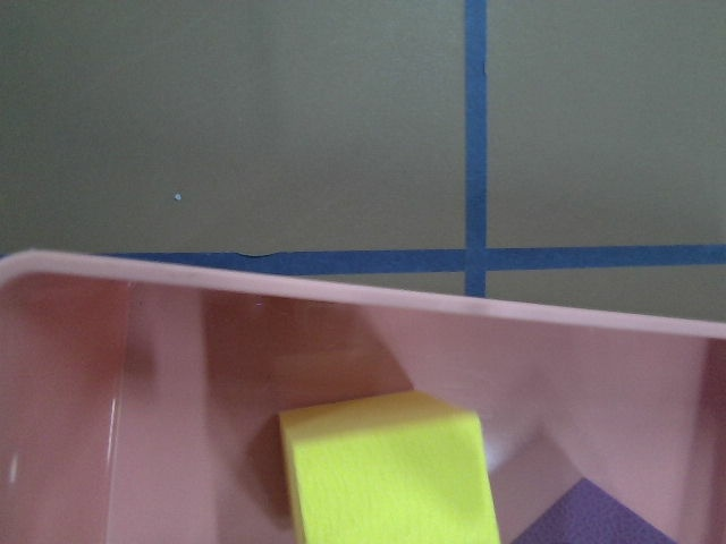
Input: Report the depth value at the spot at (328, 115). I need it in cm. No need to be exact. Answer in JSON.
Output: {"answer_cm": 21}
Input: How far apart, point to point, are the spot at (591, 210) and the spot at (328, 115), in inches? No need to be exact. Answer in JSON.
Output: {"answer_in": 5}
